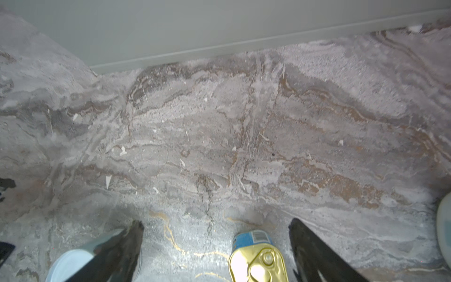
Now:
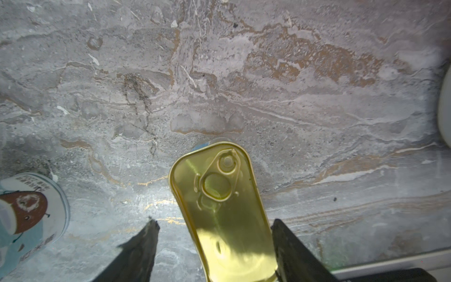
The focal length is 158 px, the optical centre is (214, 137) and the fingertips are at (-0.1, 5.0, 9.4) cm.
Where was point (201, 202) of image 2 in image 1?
out of view
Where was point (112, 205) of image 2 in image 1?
[172, 267]
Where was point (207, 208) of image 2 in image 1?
out of view
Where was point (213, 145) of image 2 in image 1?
[258, 243]
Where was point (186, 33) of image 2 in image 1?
[241, 154]
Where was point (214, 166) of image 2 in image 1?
[258, 259]
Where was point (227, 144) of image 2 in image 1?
[268, 245]
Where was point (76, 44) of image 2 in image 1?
[174, 152]
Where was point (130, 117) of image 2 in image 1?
[198, 202]
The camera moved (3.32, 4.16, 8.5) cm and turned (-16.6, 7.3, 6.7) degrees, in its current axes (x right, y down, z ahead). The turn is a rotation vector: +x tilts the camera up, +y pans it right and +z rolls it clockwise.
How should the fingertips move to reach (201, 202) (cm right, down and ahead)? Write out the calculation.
Same point in image 1: out of view, so can't triangulate
Depth ≈ 10.6 cm
Right of the camera ≈ -0.9 cm
Down from the camera ≈ 4.1 cm
From the fingertips = (right, down, depth) - fingertips = (-0.9, 4.1, 10.6) - (-0.1, 5.0, 9.4) = (-0.8, -0.9, 1.2) cm
Is that point where the fingertips would close? maybe
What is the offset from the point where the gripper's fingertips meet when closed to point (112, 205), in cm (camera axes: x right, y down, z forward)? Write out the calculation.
Same point in image 1: (172, 267)
Lens distortion: small
Corrected for the turn = (172, 267) rotated by (16.6, -7.3, -6.7) degrees = (170, 211)
Disparity in x = 170 - 112 = 58 px
Pixels from centre = 170 - 214 = -44 px
Depth = (focal length · move right - pixels from centre · move ahead) / disparity = (158 · 3.32 - (-44) · 8.5) / 58 = (524.56 - (-374)) / 58 = 898.56 / 58 = 15.5 cm
Right of the camera ≈ -10.0 cm
Down from the camera ≈ 6.2 cm
From the fingertips = (right, down, depth) - fingertips = (-10.0, 6.2, 15.5) - (-0.1, 5.0, 9.4) = (-9.9, 1.2, 6.1) cm
Is that point where the fingertips would close? no
